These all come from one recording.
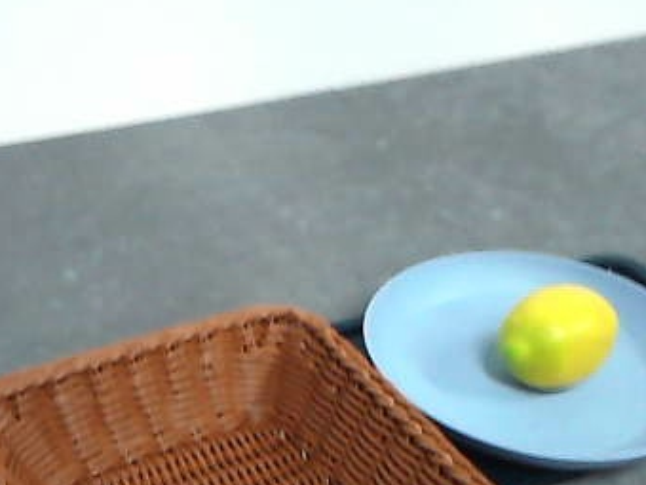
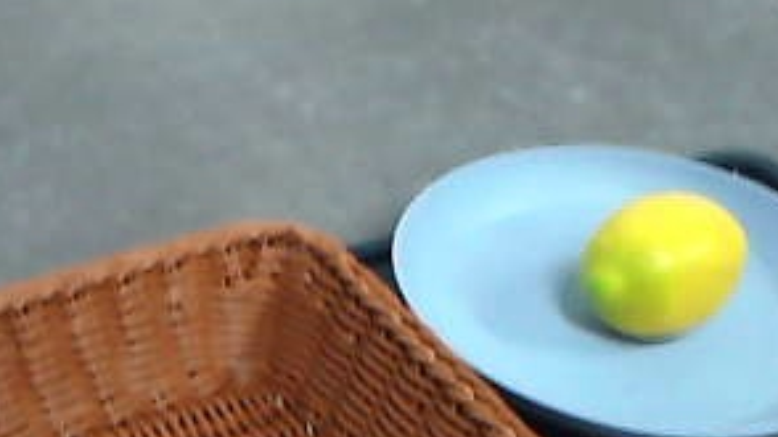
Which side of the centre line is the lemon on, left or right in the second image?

right

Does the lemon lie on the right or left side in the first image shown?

right

